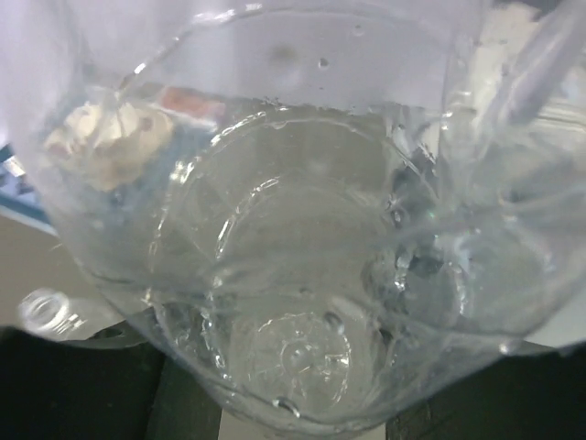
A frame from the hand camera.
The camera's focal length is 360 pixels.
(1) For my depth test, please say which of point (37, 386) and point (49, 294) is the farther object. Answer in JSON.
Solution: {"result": "point (49, 294)"}
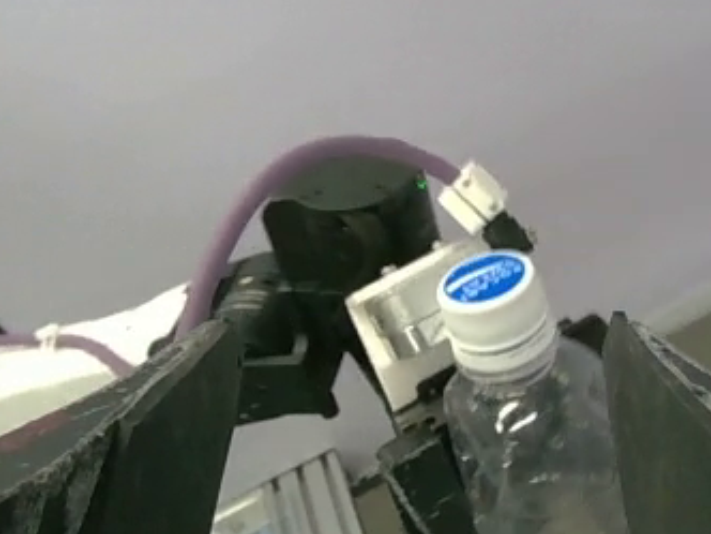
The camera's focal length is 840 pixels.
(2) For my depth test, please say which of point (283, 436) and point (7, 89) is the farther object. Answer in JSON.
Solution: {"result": "point (283, 436)"}
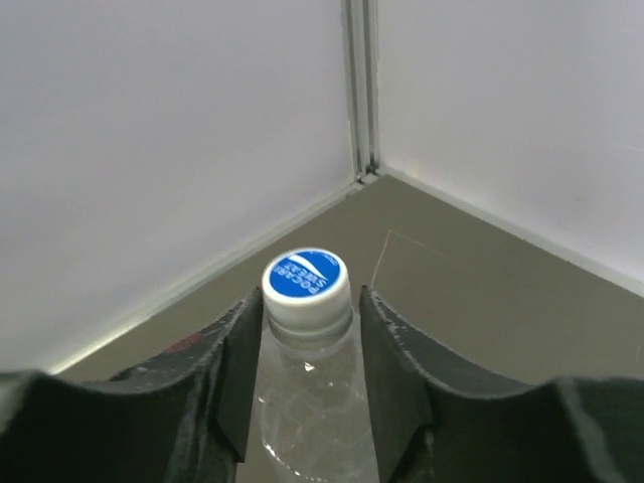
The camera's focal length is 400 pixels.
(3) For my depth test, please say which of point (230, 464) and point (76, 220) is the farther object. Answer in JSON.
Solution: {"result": "point (76, 220)"}
